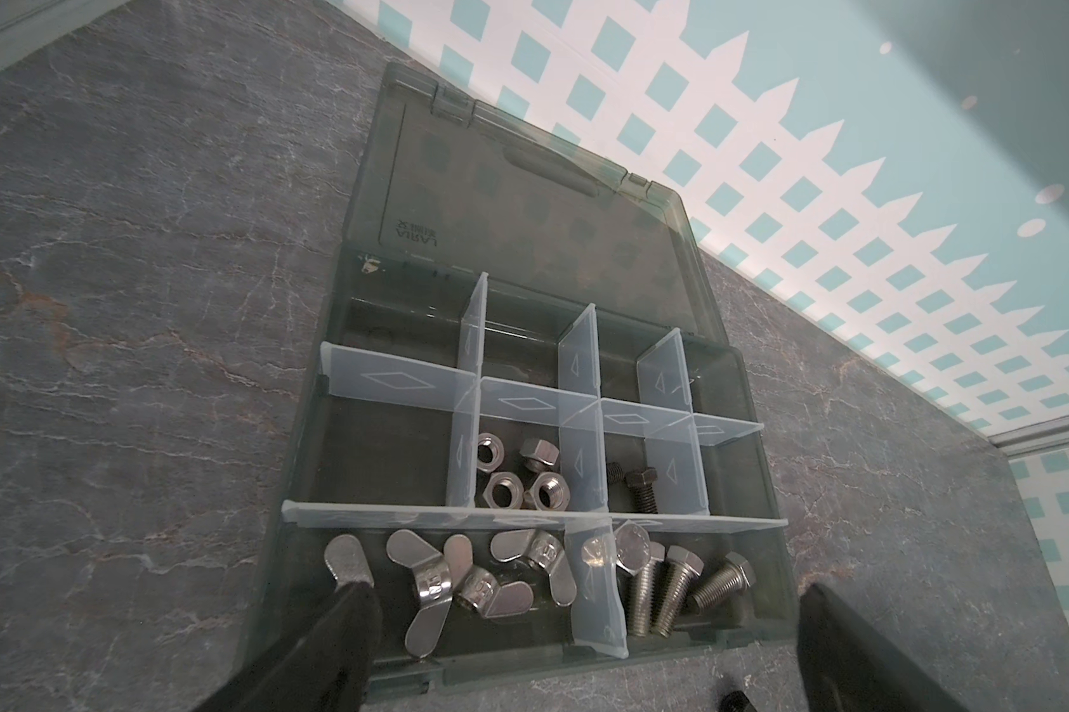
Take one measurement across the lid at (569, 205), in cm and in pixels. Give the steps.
Actual span: about 30.5 cm
Edges: (364, 155), (693, 236)
Apparent span = sqrt((693 - 364)^2 + (236 - 155)^2) = 339 px
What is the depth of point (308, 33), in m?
0.329
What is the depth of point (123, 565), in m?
0.174
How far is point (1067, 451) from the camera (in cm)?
65.4
